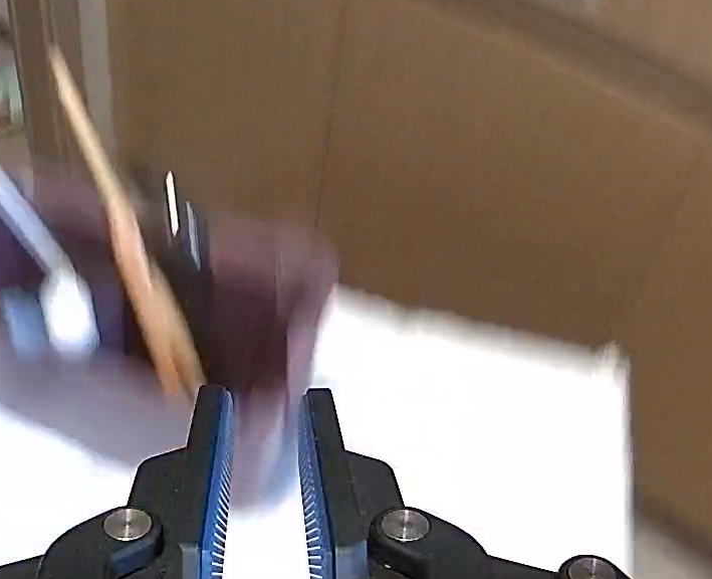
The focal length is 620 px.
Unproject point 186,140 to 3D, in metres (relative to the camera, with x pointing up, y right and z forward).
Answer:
(0.258, -0.291, 1.020)

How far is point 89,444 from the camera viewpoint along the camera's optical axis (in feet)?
0.900

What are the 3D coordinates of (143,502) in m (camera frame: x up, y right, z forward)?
(-0.033, -0.031, 0.086)

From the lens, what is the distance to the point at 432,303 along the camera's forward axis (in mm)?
872

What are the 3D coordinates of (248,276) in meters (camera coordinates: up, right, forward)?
(0.005, -0.048, 0.273)

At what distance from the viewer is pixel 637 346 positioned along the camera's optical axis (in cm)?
69.7

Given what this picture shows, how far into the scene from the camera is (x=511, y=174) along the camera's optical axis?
0.684 metres

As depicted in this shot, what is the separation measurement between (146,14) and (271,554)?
0.901 meters

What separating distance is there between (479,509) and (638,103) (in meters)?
0.434

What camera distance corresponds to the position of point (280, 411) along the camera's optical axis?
0.754 feet

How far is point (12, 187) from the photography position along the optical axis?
0.282 meters

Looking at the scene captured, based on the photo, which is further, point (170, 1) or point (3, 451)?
point (170, 1)

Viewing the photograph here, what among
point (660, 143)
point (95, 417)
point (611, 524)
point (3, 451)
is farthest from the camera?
point (660, 143)

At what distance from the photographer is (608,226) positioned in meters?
0.642

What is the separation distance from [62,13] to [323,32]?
0.501 meters

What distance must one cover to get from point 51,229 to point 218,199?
779 mm

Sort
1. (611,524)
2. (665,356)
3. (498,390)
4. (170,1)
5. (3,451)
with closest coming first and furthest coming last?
(3,451)
(611,524)
(498,390)
(665,356)
(170,1)

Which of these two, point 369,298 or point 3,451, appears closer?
point 3,451

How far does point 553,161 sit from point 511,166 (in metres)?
0.054

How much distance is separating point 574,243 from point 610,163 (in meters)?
0.110

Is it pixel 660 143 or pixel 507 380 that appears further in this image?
pixel 660 143

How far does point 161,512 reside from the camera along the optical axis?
0.085m

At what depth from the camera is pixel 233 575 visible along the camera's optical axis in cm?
27.1
